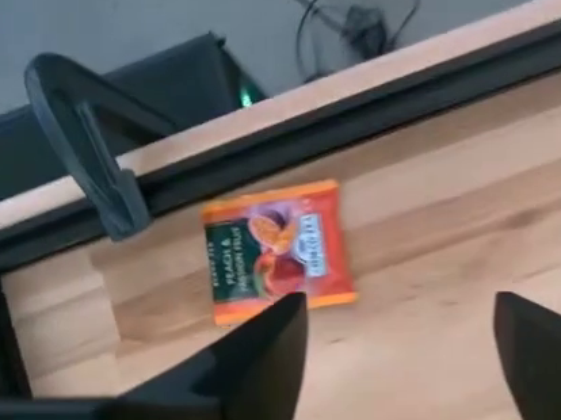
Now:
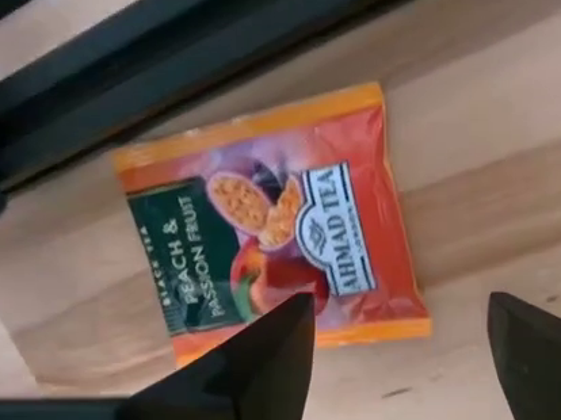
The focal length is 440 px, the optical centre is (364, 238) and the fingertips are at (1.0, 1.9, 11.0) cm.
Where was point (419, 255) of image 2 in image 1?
[352, 260]
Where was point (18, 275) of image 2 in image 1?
[129, 269]
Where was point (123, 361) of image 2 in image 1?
[181, 323]
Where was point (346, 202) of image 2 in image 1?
[317, 231]
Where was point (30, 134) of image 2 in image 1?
[164, 192]
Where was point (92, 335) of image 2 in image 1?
[165, 306]
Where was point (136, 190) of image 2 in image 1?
[211, 223]
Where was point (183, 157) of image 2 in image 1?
[238, 208]
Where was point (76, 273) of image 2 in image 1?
[165, 268]
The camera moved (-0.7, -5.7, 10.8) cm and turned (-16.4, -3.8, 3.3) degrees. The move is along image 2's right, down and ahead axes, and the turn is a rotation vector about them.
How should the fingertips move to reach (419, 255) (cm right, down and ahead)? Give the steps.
Same point in image 1: (352, 260)
Lens distortion: small
Corrected for the turn = (352, 260) rotated by (16.4, 3.8, -3.3) degrees = (379, 132)
Shift in y = 132 - 255 = -123 px
Pixels from centre = 132 - 238 = -106 px
Depth = (focal length * move down - pixels from centre * move ahead) / shift = (440 * (-5.7) - (-106) * 10.8) / (-123) = (-2508 - (-1144.8)) / (-123) = -1363.2 / (-123) = 11.1 cm
Right of the camera = (x - centre x) * depth / focal length = (419 - 364) * 11.1 / 440 = 1.4 cm
Down from the camera = (y - centre y) * depth / focal length = (255 - 238) * 11.1 / 440 = 0.4 cm
From the fingertips = (right, down, depth) - fingertips = (1.4, 0.4, 11.1) - (1.0, 1.9, 11.0) = (0.4, -1.5, 0.1) cm
If I closed now, would that point be between the fingertips? maybe
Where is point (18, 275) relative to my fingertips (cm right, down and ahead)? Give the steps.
Same point in image 1: (129, 269)
Lens distortion: small
Corrected for the turn = (129, 269) rotated by (16.4, 3.8, -3.3) degrees = (160, 155)
Shift in x = 160 - 18 = 142 px
Pixels from centre = 160 - 364 = -204 px
Depth = (focal length * move right - pixels from centre * move ahead) / shift = (440 * (-0.7) - (-204) * 10.8) / 142 = (-308 - (-2203.2)) / 142 = 1895.2 / 142 = 13.3 cm
Right of the camera = (x - centre x) * depth / focal length = (18 - 364) * 13.3 / 440 = -10.5 cm
Down from the camera = (y - centre y) * depth / focal length = (275 - 238) * 13.3 / 440 = 1.1 cm
From the fingertips = (right, down, depth) - fingertips = (-10.5, 1.1, 13.3) - (1.0, 1.9, 11.0) = (-11.5, -0.8, 2.3) cm
If I closed now, would that point be between the fingertips? no
